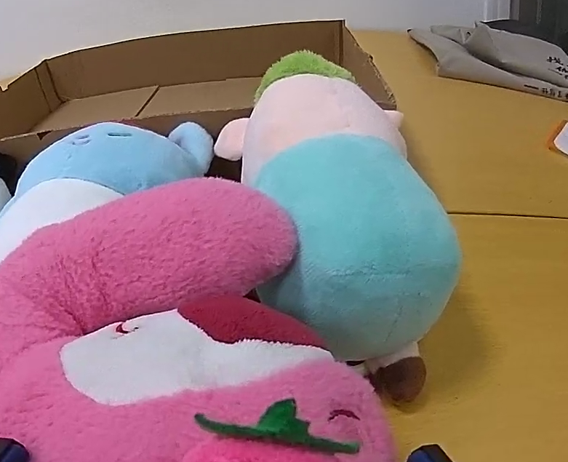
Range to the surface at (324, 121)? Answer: Its depth is about 17.0 cm.
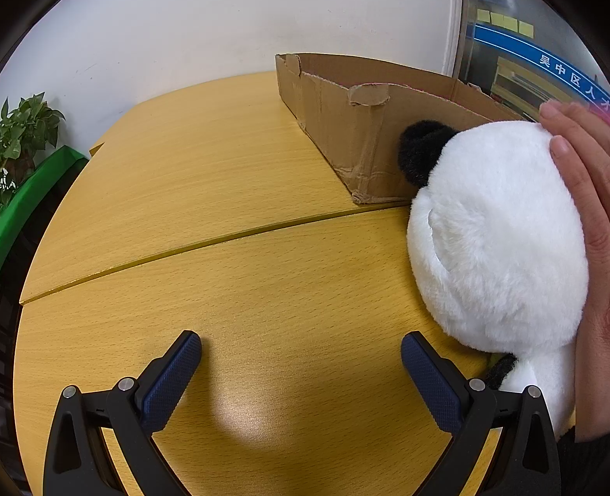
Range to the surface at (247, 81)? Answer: Its depth is about 54.8 cm.
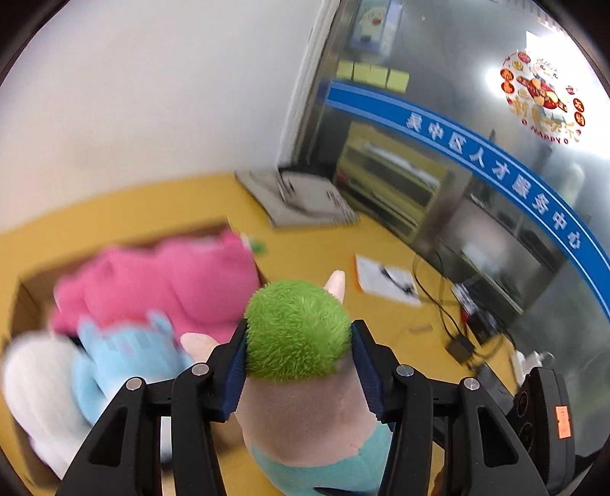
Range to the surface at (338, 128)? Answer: Its depth is about 81.3 cm.
